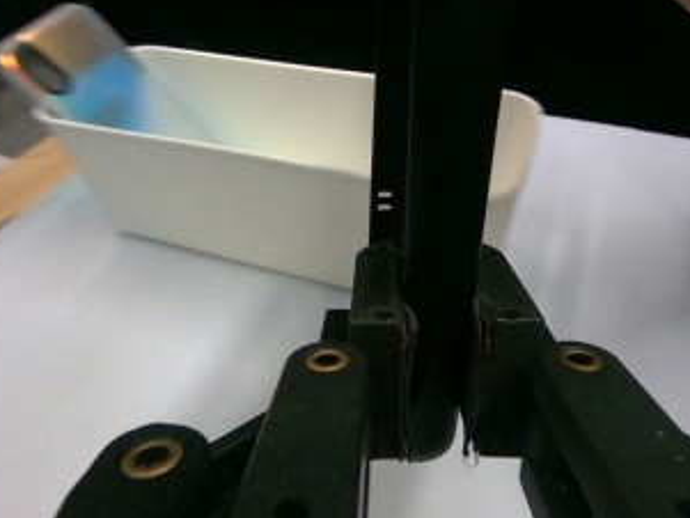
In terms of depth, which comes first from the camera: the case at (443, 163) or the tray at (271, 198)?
case
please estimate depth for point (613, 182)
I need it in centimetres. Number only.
36.1
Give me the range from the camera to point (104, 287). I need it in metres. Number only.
0.325
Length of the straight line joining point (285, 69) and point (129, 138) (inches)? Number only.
4.0
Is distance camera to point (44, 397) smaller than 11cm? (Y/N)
N
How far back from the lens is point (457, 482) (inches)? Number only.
8.8
